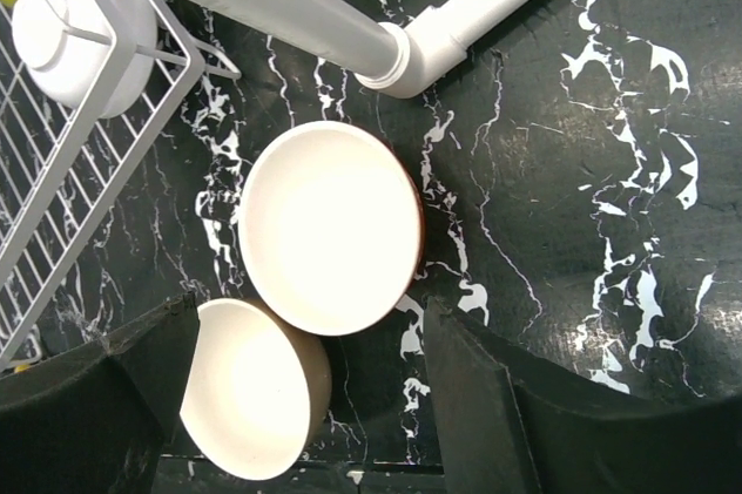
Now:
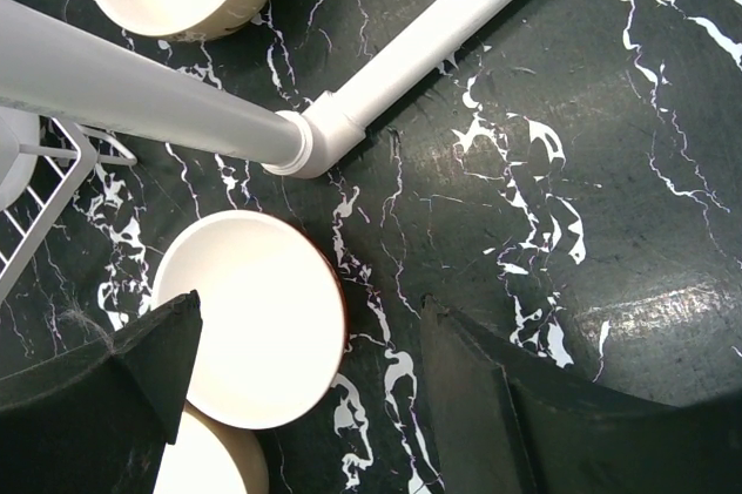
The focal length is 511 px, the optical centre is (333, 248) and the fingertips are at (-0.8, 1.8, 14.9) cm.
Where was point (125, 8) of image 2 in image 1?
out of view
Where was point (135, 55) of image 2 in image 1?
out of view
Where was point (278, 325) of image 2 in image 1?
[356, 242]
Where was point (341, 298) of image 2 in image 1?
[420, 224]
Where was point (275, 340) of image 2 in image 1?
[350, 257]
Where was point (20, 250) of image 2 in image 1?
[132, 151]
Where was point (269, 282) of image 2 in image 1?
[352, 199]
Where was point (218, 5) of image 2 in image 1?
out of view
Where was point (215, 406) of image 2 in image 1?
[287, 309]
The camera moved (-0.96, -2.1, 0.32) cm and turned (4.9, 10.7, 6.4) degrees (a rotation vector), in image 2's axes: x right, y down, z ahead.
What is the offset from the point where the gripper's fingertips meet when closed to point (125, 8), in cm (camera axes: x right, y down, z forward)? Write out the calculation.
Same point in image 1: out of view, so can't triangulate
Estimated depth ≈ 28.1 cm
Right of the camera ≈ -11.6 cm
Down from the camera ≈ -13.3 cm
From the fingertips = (right, down, depth) − fingertips = (-11.6, -13.3, 28.1) − (-0.8, 1.8, 14.9) = (-10.8, -15.1, 13.2) cm
If I closed now, would that point be between the fingertips? no
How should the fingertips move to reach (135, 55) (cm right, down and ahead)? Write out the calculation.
Same point in image 1: out of view, so can't triangulate
Estimated depth ≈ 15.3 cm
Right of the camera = (x − centre x) × depth / focal length = (135 − 333) × 15.3 / 511 = -5.9 cm
Down from the camera = (y − centre y) × depth / focal length = (55 − 248) × 15.3 / 511 = -5.8 cm
From the fingertips = (right, down, depth) − fingertips = (-5.9, -5.8, 15.3) − (-0.8, 1.8, 14.9) = (-5.1, -7.6, 0.4) cm
If I closed now, would that point be between the fingertips? no
